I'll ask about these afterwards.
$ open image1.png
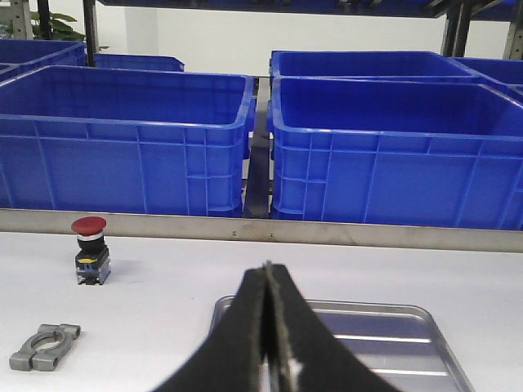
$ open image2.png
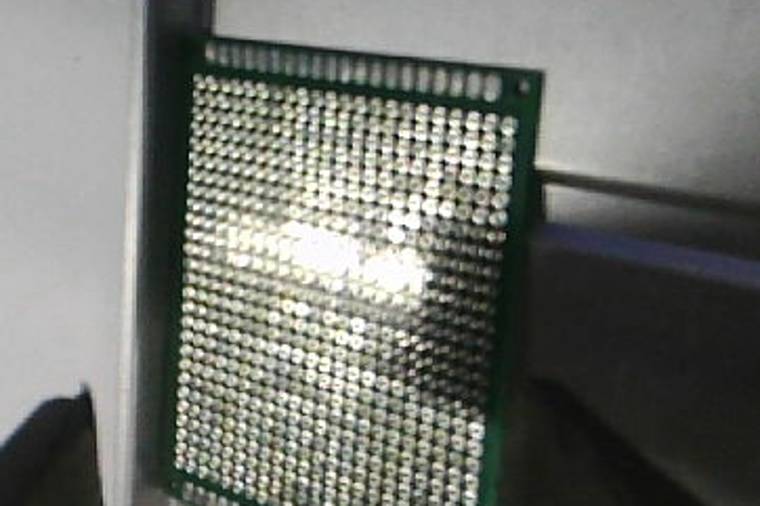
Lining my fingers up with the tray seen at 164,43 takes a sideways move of two centimetres to the left.
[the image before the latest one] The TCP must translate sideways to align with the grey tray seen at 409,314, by sixteen centimetres to the right.
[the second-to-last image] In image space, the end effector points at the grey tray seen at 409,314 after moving down.
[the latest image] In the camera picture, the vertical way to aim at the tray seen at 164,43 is up.
